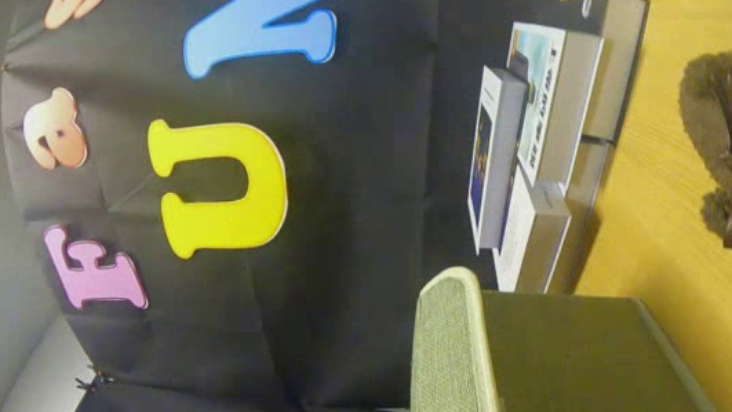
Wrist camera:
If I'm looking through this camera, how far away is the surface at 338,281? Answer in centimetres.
97.2 centimetres.
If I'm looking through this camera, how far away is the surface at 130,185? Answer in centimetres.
96.7 centimetres.
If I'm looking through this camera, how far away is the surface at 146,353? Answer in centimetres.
119.5 centimetres.
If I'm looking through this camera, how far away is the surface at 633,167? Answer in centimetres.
33.7 centimetres.
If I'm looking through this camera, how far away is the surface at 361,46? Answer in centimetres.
76.4 centimetres.
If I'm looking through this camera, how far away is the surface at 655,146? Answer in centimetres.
30.1 centimetres.
